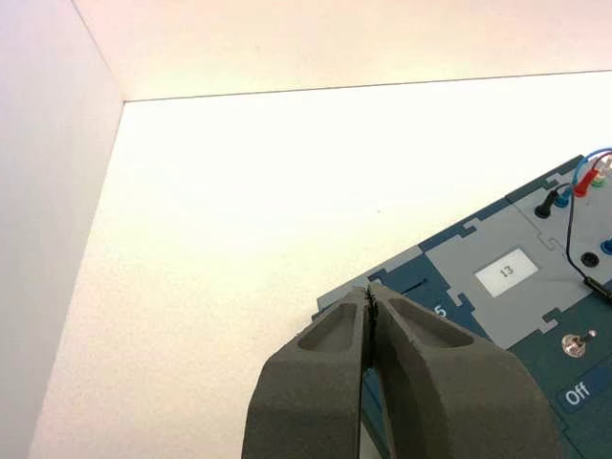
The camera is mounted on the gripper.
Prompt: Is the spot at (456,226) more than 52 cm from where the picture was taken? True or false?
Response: False

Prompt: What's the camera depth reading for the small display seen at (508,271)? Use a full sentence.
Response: From the viewpoint of this photo, the small display seen at (508,271) is 33.3 cm away.

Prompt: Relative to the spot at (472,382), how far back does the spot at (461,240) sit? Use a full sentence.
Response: The distance from the camera to the spot at (461,240) exceeds that to the spot at (472,382) by 28.1 cm.

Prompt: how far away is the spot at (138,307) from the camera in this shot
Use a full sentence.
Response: The depth of the spot at (138,307) is 37.5 cm.

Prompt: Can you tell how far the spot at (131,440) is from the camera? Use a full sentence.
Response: The range from the camera to the spot at (131,440) is 31.8 cm.

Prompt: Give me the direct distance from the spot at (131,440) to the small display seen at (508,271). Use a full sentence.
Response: The spot at (131,440) and the small display seen at (508,271) are 32.4 cm apart.

